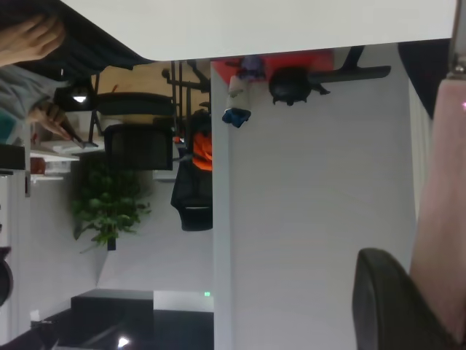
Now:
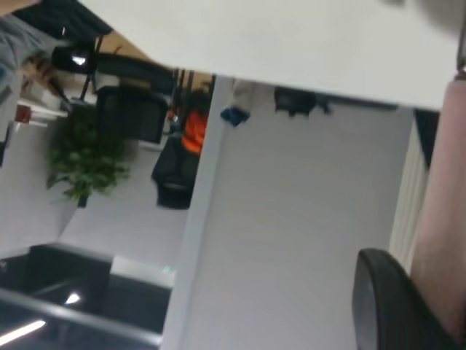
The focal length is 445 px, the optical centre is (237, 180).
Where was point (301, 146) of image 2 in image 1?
[305, 131]
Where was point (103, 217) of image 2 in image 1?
[134, 256]
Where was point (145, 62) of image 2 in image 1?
[142, 95]
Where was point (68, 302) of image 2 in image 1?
[119, 346]
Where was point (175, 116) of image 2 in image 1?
[181, 139]
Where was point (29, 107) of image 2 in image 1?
[42, 158]
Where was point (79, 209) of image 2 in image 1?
[110, 252]
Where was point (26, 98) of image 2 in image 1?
[37, 149]
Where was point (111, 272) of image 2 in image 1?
[155, 308]
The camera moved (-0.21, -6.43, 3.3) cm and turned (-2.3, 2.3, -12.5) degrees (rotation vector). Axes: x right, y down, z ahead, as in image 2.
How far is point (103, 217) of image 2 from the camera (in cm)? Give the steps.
Match in image 1: (134, 256)
Lens distortion: small
Without the rotation = (134, 256) rotated by (2.3, -2.3, 12.5) degrees = (103, 212)
Disparity in y = 212 - 217 = -5 px, too small to triangulate
Depth by eye ~ 614.5 cm
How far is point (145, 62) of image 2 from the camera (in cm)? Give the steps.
Match in image 1: (142, 95)
Lens distortion: small
Without the rotation = (142, 95) rotated by (2.3, -2.3, 12.5) degrees = (145, 55)
Disparity in y = 55 - 62 = -7 px, too small to triangulate
Depth by eye ~ 280.4 cm
